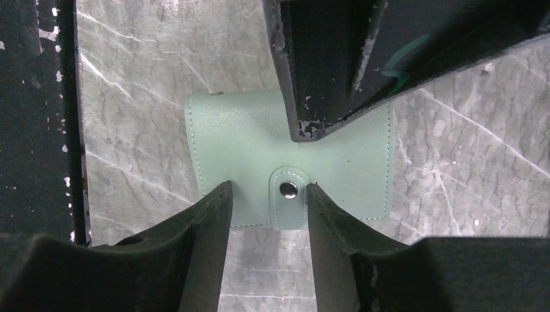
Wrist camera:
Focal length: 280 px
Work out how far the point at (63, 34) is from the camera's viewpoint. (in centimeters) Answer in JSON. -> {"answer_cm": 14.6}
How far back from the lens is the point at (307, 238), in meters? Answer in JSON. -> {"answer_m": 0.185}
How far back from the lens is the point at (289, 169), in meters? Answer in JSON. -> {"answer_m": 0.144}
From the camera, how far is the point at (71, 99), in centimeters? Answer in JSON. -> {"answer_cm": 15.5}
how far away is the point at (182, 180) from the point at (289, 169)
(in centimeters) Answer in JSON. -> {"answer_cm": 7.0}
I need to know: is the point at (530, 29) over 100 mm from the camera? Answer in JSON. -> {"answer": false}
